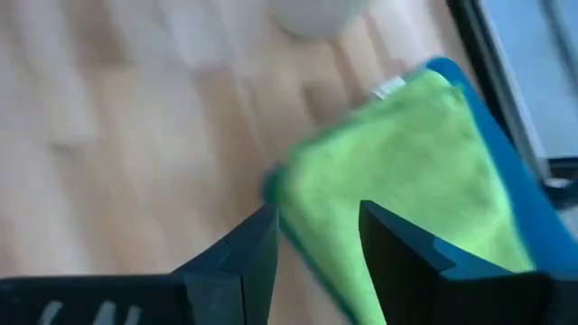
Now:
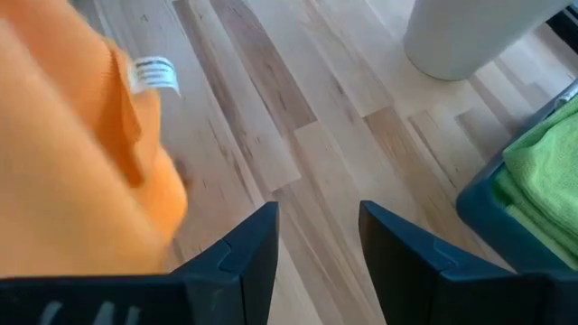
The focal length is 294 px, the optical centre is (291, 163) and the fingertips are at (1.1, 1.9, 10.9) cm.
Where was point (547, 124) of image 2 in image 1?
[351, 121]
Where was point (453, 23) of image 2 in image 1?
out of view
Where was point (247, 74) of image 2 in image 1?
out of view
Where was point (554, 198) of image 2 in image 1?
[321, 208]
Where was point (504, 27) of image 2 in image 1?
out of view
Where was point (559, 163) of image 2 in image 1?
[346, 170]
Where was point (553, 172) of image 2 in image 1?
[334, 179]
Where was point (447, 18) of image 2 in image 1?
out of view
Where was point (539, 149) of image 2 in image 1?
[322, 152]
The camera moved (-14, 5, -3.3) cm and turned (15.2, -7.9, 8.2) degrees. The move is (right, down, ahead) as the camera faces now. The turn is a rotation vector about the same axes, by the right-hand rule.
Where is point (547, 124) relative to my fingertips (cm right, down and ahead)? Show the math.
In image 1: (351, 121)
Lens distortion: small
With the camera's turn undone = (351, 121) rotated by (-15.2, 7.9, -8.2) degrees = (393, 188)
Parallax in x = 393 - 547 = -154 px
Pixels from centre = 393 - 291 = 102 px
Depth = (focal length · move right - pixels from centre · move ahead) / parallax = (294 · (-14) - 102 · (-3.3)) / (-154) = (-4116 - (-336.6)) / (-154) = -3779.4 / (-154) = 24.5 cm
Right of the camera ≈ 21.7 cm
Down from the camera ≈ -3.3 cm
From the fingertips = (right, down, depth) - fingertips = (21.7, -3.3, 24.5) - (1.1, 1.9, 10.9) = (20.6, -5.2, 13.6) cm
Between the fingers? no
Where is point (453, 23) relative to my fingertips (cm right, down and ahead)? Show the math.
In image 1: out of view, so can't triangulate
Estimated depth ≈ 26.8 cm
Right of the camera ≈ 15.0 cm
Down from the camera ≈ -12.9 cm
From the fingertips = (right, down, depth) - fingertips = (15.0, -12.9, 26.8) - (1.1, 1.9, 10.9) = (13.9, -14.8, 15.9) cm
Between the fingers? no
